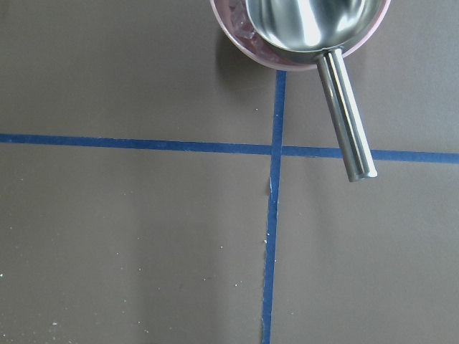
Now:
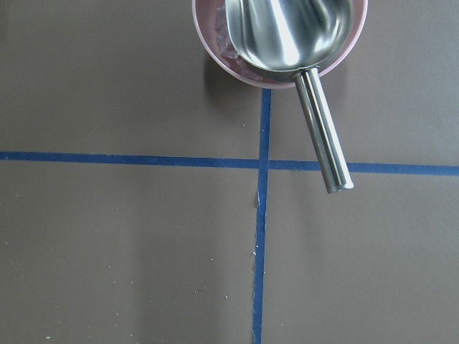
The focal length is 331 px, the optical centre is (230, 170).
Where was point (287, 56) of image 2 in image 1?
[308, 36]
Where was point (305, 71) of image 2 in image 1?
[329, 52]
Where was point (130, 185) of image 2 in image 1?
[138, 170]
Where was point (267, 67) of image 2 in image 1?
[286, 46]
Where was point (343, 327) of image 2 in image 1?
[354, 316]
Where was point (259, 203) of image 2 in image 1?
[272, 190]
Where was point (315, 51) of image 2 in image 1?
[338, 31]
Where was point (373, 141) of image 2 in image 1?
[391, 128]
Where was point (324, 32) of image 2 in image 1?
[348, 10]
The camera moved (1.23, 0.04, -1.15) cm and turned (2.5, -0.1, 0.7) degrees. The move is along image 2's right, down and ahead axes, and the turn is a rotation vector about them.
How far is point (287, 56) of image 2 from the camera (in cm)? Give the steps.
Same point in image 1: (308, 36)
Lens distortion: small
Without the rotation = (308, 36) rotated by (-2.5, 0.1, -0.7) degrees = (306, 52)
Parallax in x = 306 - 287 = 19 px
Pixels from centre = 306 - 230 = 76 px
Depth = (focal length * move right - pixels from centre * move ahead) / parallax = (331 * 1.23 - 76 * (-1.15)) / 19 = (407.13 - (-87.4)) / 19 = 494.53 / 19 = 26.0 cm
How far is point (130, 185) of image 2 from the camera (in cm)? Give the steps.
Same point in image 1: (138, 170)
Lens distortion: small
Without the rotation = (138, 170) rotated by (-2.5, 0.1, -0.7) degrees = (139, 186)
Parallax in x = 139 - 130 = 9 px, too small to triangulate
Estimated depth: about 36.2 cm
